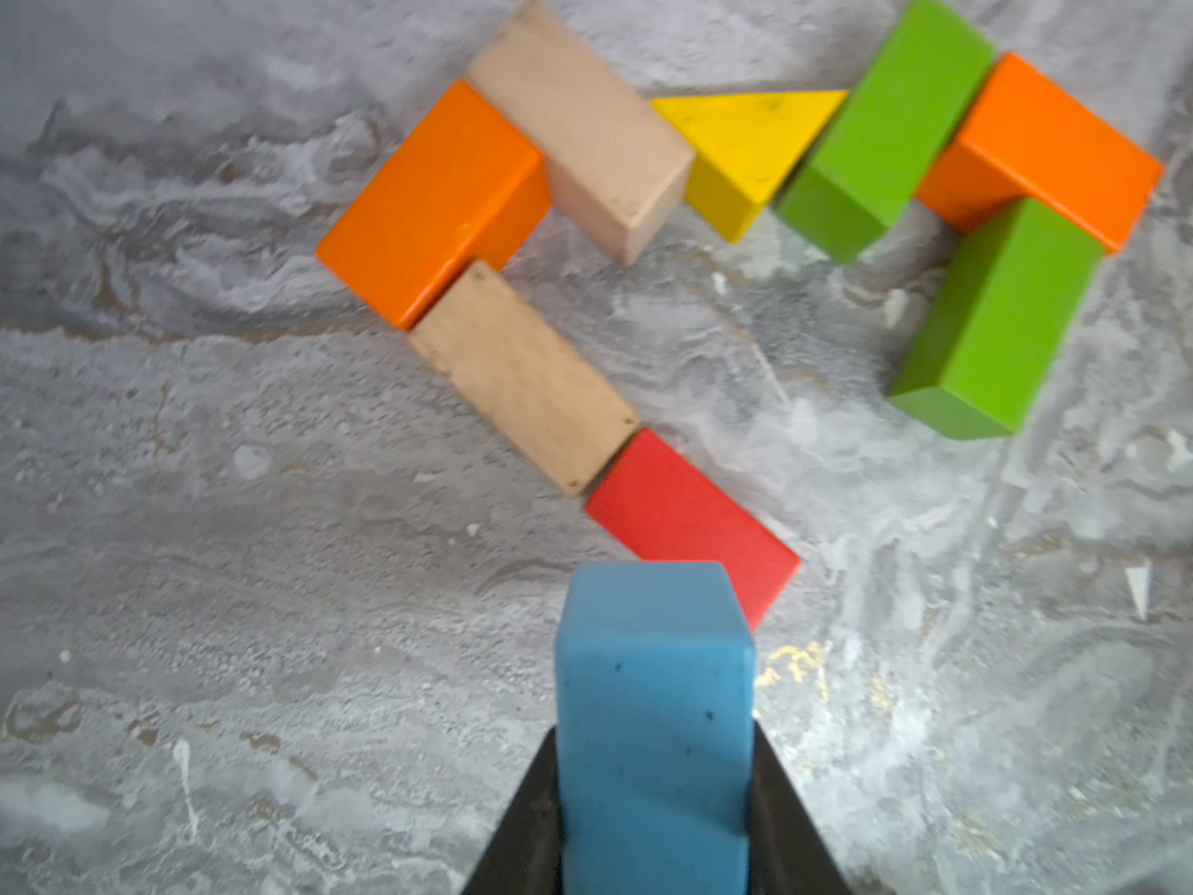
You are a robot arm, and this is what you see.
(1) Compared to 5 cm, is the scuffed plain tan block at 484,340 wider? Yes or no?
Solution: no
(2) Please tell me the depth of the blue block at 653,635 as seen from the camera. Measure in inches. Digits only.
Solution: 2.8
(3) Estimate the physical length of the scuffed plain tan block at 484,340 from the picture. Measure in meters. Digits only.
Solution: 0.059
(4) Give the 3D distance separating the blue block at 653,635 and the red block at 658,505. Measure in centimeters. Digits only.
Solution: 6.7
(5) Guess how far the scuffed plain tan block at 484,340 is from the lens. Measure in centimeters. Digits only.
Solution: 13.2
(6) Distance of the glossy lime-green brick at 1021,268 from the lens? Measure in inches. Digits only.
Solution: 5.7
